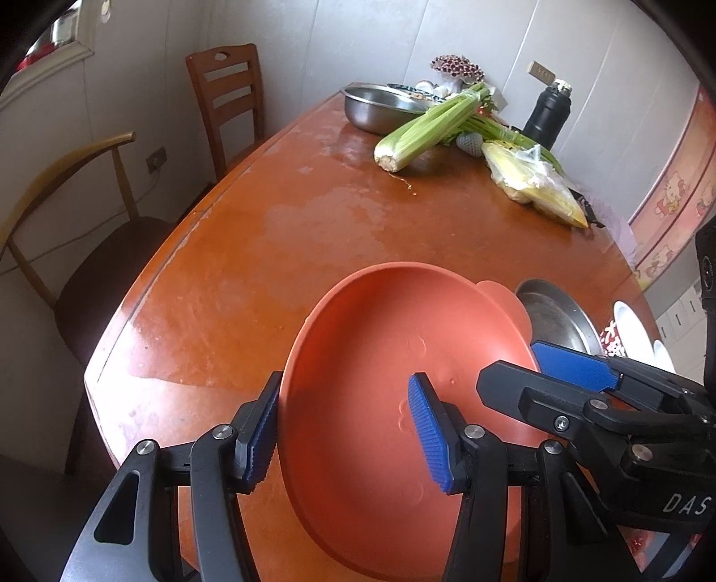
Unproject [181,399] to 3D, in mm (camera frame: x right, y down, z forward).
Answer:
(-102, 55, 135)

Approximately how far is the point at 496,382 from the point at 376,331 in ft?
0.22

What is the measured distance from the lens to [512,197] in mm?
371

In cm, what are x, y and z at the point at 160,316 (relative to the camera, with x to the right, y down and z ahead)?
(-13.6, 0.7, 16.1)

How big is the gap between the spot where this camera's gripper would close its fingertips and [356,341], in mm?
19

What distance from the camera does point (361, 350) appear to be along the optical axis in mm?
136

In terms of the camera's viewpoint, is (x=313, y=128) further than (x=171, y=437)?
Yes

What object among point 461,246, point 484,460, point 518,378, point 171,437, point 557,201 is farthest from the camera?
point 557,201

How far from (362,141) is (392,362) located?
1.242 ft

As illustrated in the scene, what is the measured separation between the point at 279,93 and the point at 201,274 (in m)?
1.14

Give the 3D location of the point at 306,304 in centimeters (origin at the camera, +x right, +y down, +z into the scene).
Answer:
(-3.2, -0.1, 19.1)

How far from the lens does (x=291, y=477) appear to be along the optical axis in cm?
8.6

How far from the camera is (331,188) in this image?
0.926 feet

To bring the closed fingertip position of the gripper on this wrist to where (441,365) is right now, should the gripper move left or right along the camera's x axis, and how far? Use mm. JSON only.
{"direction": "right", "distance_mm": 49}

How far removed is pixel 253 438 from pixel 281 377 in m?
0.04

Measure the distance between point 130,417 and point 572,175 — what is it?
5.313 ft

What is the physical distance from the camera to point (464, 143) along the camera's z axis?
44.5cm

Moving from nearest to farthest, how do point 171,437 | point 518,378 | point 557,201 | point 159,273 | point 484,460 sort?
point 484,460 < point 518,378 < point 171,437 < point 159,273 < point 557,201

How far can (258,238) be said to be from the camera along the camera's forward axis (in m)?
0.22

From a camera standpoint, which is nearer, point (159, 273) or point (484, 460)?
point (484, 460)

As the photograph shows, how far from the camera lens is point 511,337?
0.14 meters

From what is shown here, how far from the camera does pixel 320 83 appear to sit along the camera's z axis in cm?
84.5

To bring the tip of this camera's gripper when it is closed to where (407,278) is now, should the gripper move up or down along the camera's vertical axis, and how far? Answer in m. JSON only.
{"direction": "up", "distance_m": 0.050}

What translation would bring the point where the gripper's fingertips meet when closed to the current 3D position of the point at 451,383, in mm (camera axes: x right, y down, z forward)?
(54, 8, 11)

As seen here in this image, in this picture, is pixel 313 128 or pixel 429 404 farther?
pixel 313 128

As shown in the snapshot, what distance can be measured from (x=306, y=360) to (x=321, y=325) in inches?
0.68

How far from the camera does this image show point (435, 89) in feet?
2.06
